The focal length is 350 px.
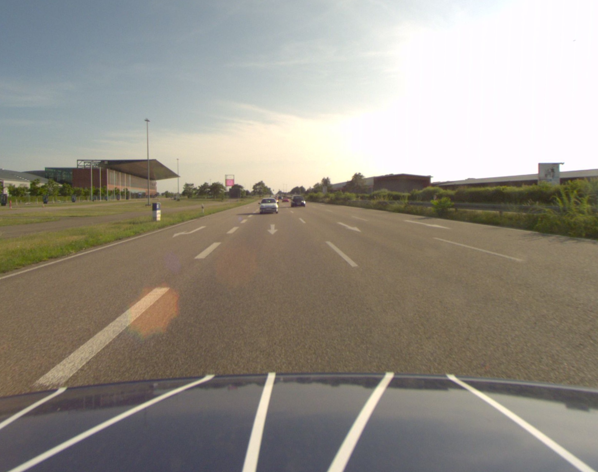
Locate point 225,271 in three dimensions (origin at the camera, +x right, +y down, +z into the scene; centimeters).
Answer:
(-171, 78, 795)

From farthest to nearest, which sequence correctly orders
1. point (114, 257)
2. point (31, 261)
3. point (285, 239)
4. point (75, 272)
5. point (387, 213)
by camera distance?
point (387, 213) > point (285, 239) > point (114, 257) > point (31, 261) > point (75, 272)

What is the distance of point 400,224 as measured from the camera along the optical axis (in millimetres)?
17647

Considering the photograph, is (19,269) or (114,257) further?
(114,257)

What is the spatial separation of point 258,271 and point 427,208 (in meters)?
19.3

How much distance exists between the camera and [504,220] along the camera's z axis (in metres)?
16.1

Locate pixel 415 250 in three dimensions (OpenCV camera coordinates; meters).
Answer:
(3.23, 0.36, 10.25)

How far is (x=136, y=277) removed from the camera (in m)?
7.43

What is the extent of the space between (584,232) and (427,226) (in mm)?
6058

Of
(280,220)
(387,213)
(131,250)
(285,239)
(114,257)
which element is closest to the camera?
(114,257)

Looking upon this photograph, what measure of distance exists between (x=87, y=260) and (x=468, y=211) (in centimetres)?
1883

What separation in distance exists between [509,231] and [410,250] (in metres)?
6.19

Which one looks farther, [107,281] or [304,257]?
[304,257]

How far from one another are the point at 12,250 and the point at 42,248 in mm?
908

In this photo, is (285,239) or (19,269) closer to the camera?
(19,269)

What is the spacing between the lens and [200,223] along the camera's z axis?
21970 millimetres

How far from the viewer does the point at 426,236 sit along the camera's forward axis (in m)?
13.2

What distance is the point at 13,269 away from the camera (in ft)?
26.3

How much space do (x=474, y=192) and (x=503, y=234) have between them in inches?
1952

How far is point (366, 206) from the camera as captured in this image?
119 feet

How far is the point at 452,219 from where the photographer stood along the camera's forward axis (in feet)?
62.7

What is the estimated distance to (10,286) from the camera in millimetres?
6834

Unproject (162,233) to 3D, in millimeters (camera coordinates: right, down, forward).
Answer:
(-6684, -151, 16518)
